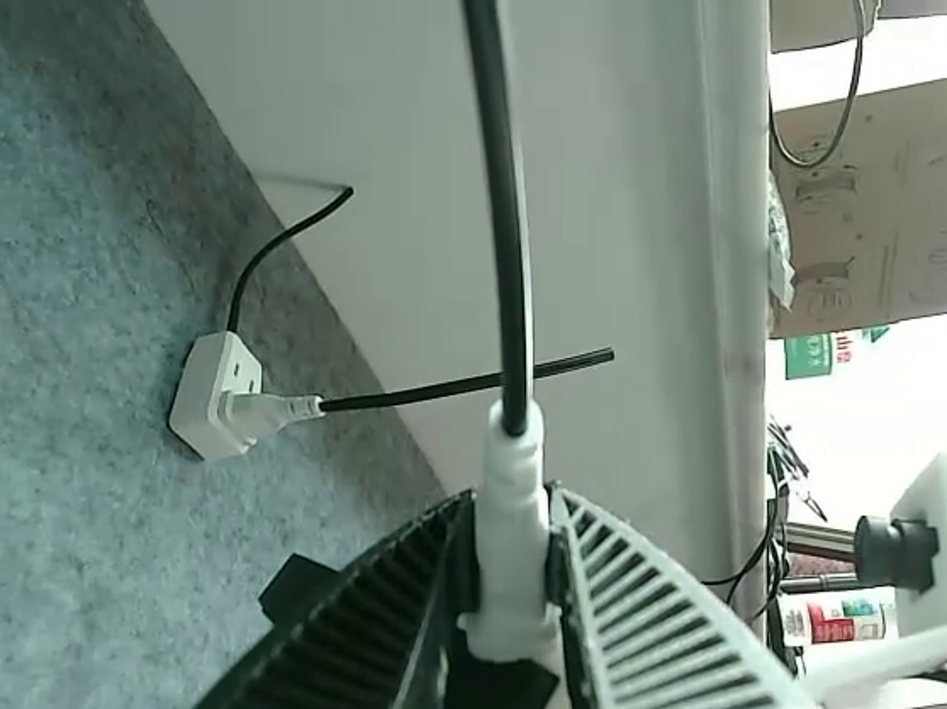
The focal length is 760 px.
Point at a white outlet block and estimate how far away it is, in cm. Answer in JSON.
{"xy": [219, 365], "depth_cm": 31.3}
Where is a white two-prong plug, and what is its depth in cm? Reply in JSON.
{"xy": [223, 414], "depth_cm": 31.1}
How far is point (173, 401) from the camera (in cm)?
30.3
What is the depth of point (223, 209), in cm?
37.3
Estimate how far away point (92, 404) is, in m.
0.26
